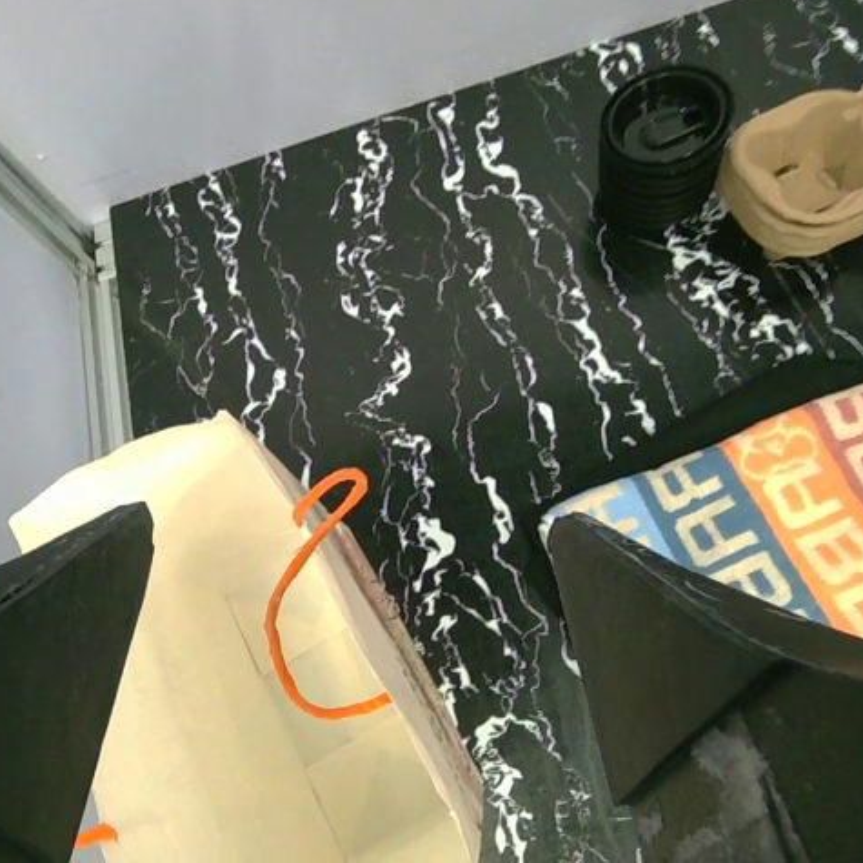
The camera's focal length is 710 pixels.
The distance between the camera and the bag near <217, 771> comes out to 15.2 inches.
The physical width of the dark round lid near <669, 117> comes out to 3.5 inches.
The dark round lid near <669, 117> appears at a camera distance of 20.8 inches.
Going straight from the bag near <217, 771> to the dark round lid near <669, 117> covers 21.4 inches.
